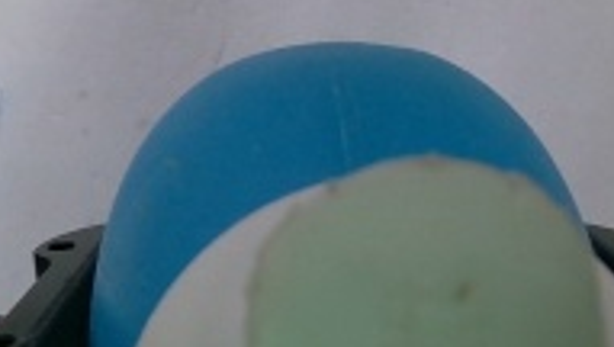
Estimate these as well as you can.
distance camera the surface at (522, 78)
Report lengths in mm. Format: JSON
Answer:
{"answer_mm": 237}
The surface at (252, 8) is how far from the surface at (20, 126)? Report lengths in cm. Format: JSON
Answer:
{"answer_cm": 8.6}
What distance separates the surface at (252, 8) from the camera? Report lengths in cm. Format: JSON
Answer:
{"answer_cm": 23.8}
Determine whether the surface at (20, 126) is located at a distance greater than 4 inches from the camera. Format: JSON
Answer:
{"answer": true}
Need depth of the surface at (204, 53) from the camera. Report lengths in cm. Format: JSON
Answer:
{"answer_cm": 23.5}
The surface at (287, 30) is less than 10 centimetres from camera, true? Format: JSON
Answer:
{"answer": false}
